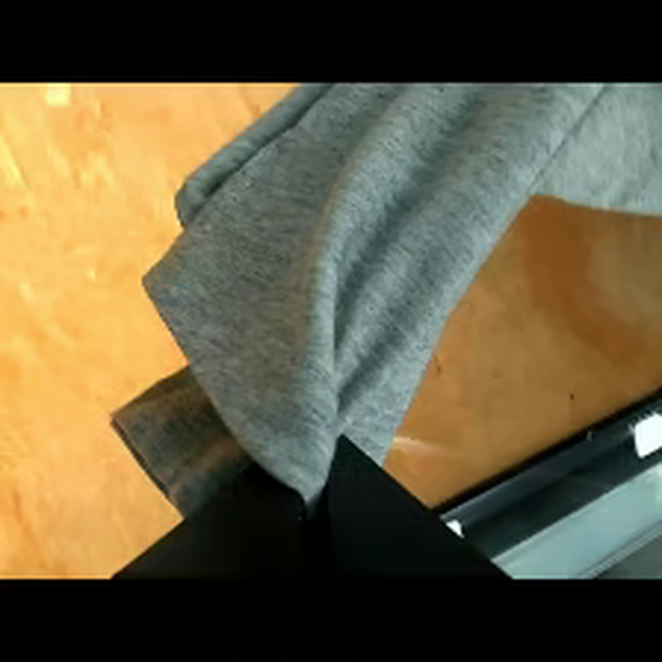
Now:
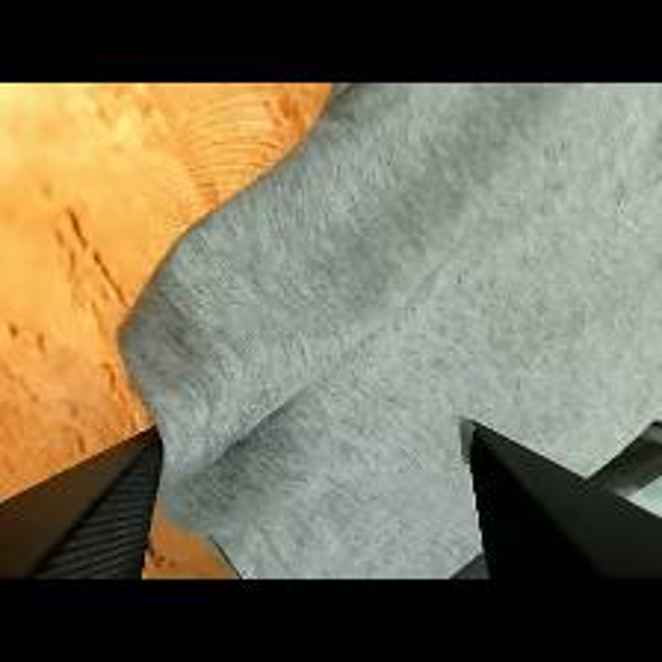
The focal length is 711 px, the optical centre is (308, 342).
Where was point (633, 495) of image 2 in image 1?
[596, 501]
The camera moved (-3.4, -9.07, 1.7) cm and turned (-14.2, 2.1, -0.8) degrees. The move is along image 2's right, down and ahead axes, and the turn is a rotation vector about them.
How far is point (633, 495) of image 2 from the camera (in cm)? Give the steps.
In image 1: (596, 501)
Lens distortion: small
Corrected for the turn = (596, 501) rotated by (14.2, -2.1, 0.8) degrees = (559, 325)
Disparity in y = 325 - 495 = -170 px
Pixels from centre = 325 - 342 = -17 px
Depth = (focal length * move down - pixels from centre * move ahead) / disparity = (711 * (-9.07) - (-17) * 1.7) / (-170) = (-6448.77 - (-28.9)) / (-170) = -6419.87 / (-170) = 37.8 cm
